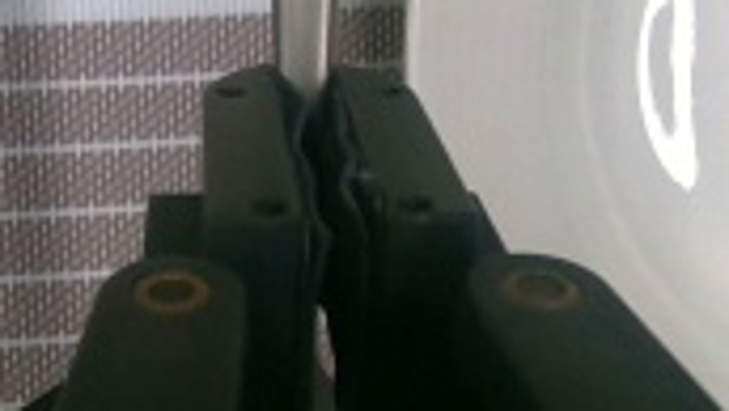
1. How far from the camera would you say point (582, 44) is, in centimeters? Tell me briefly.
Point (582, 44) lies at roughly 18.6 centimeters from the camera.
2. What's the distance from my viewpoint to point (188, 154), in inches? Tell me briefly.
In this image, the depth of point (188, 154) is roughly 7.2 inches.
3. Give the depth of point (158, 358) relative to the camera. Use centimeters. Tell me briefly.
Point (158, 358) lies at roughly 6.5 centimeters from the camera.
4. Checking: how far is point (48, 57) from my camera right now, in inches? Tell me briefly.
The depth of point (48, 57) is 6.8 inches.
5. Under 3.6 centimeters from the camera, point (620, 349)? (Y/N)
N
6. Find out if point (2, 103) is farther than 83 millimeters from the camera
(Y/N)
Y
